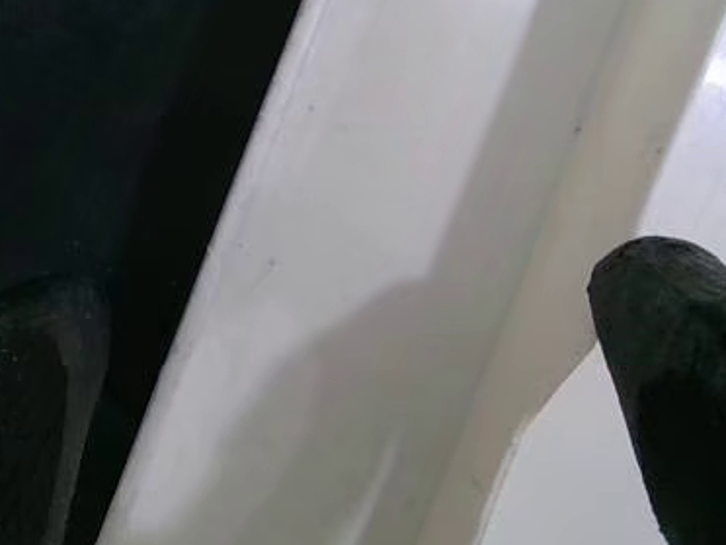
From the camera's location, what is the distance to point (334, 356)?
0.14m

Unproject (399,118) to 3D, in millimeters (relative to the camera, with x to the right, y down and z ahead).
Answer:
(6, -28, 143)

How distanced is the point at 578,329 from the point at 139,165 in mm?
83

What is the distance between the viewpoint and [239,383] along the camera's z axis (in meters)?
0.14

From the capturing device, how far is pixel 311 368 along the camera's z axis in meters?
0.14

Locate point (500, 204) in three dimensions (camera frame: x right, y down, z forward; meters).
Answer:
(0.025, -0.013, 0.150)

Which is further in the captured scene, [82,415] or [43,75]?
[43,75]

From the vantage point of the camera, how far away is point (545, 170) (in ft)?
0.50

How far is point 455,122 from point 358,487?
0.224 ft

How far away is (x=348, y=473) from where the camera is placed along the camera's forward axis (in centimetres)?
14.6

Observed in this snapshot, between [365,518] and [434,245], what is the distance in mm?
50

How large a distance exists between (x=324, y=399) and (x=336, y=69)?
58 millimetres

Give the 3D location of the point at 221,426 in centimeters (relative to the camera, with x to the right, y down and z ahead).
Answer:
(-2.5, 2.6, 13.9)

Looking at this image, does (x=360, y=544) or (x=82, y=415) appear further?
(x=360, y=544)

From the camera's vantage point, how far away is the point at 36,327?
81 mm

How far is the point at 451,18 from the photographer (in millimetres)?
144

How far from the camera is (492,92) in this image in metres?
0.15

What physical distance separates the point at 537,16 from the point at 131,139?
0.262ft

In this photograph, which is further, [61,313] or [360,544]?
[360,544]

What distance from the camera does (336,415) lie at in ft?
0.47
